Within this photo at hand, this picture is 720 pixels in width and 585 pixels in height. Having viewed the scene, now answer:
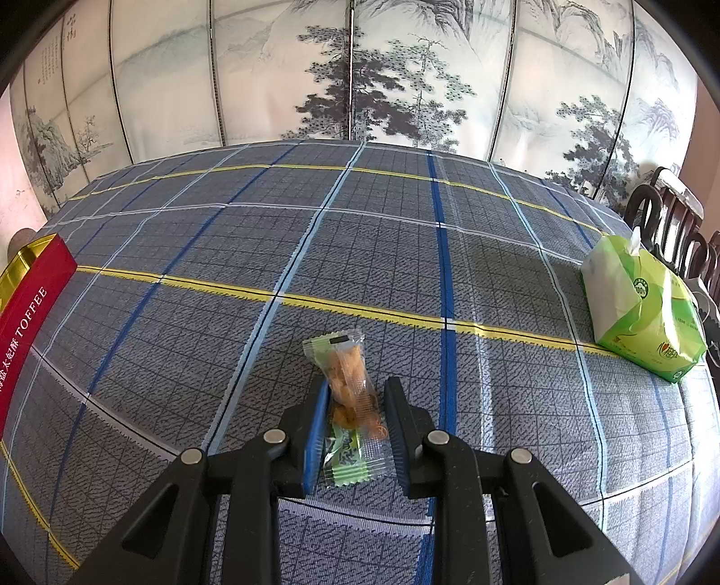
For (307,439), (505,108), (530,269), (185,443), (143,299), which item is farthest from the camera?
(505,108)

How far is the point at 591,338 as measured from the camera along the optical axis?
0.149 m

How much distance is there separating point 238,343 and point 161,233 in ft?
0.576

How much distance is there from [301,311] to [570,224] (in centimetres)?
34.5

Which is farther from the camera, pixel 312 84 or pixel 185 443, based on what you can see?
pixel 312 84

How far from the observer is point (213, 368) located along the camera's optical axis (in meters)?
0.132

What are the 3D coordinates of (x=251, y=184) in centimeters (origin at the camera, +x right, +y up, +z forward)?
(-11.8, 14.5, 27.7)

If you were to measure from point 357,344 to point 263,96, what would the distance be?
954 millimetres

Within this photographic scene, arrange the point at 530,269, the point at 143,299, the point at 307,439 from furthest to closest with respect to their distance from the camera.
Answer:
the point at 530,269 → the point at 143,299 → the point at 307,439

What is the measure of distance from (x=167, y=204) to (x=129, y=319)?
18.8 centimetres

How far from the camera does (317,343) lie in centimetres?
13.9

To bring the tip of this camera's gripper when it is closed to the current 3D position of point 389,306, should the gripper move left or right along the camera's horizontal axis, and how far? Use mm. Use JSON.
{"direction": "right", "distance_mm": 19}

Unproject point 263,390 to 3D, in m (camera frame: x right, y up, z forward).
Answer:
(-0.044, -0.039, 0.126)

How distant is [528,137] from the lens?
2.195 feet

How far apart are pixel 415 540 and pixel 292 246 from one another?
197 millimetres

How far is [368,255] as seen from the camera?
192mm

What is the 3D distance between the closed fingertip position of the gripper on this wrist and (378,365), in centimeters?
1.6

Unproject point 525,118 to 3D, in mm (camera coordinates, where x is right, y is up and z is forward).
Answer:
(569, 644, 618)

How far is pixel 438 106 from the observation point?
2.153ft

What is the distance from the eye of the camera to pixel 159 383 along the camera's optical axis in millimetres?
122

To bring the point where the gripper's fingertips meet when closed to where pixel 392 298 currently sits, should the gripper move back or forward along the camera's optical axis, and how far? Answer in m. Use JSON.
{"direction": "forward", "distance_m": 0.037}

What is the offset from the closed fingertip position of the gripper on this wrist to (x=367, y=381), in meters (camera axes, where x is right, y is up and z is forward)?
(0.004, 0.006, -0.010)

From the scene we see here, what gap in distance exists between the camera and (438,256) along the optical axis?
0.641ft

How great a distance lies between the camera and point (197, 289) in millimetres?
169

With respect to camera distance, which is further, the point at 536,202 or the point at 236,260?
the point at 536,202

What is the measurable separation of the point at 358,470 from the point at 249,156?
0.421 metres

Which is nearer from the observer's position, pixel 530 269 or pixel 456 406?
pixel 456 406
